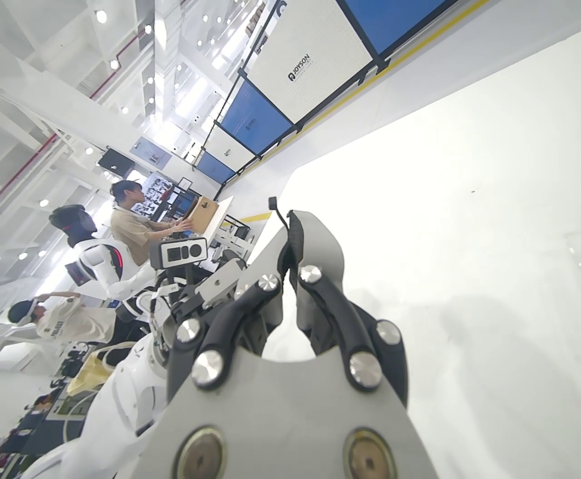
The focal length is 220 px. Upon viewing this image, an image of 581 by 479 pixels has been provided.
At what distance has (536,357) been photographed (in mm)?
157

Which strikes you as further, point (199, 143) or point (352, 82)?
point (199, 143)

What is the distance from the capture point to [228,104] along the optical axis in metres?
3.152

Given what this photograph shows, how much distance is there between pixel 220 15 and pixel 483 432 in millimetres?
6178

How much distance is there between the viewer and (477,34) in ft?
4.142

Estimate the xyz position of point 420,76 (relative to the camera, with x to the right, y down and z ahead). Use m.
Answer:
(0.908, -1.105, 1.482)

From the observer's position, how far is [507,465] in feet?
0.465

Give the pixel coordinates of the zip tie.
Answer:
(280, 214)

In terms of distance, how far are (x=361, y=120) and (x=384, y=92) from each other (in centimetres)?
27.0

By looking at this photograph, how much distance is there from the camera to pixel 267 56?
226.3 centimetres

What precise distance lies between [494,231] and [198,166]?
542.1 centimetres

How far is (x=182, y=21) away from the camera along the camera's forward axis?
12.146ft

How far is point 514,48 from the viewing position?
1.027m

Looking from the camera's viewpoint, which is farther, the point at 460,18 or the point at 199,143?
the point at 199,143

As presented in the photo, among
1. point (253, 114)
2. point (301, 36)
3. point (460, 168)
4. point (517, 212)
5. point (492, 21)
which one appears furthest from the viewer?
point (253, 114)

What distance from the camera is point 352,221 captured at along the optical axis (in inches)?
15.43

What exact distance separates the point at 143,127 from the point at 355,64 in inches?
189.00

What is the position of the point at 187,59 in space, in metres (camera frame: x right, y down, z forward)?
(-2.202, -3.514, 4.166)
